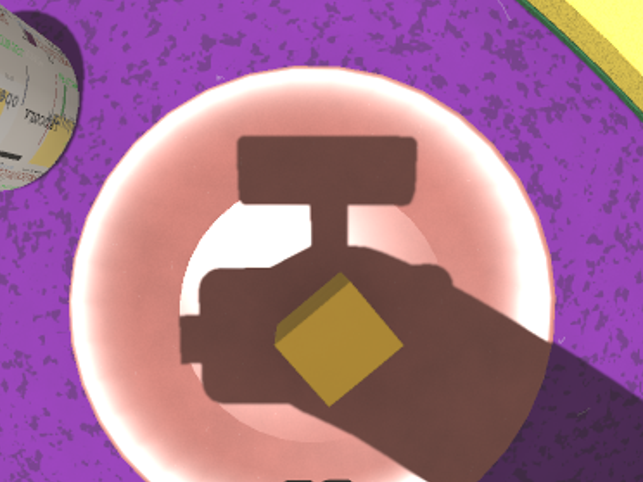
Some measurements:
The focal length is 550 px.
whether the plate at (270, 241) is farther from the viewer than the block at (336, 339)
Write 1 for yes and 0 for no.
1
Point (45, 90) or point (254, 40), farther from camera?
Point (254, 40).
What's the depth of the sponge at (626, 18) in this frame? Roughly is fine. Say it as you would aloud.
Twenty-one centimetres.
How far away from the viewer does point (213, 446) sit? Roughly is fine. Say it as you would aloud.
Twenty-two centimetres.
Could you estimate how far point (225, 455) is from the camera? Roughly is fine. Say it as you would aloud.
Twenty-two centimetres.
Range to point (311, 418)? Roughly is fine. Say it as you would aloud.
Twenty-three centimetres.
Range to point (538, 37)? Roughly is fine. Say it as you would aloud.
Twenty-three centimetres.
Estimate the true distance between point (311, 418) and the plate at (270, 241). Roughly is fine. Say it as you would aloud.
Eight centimetres.
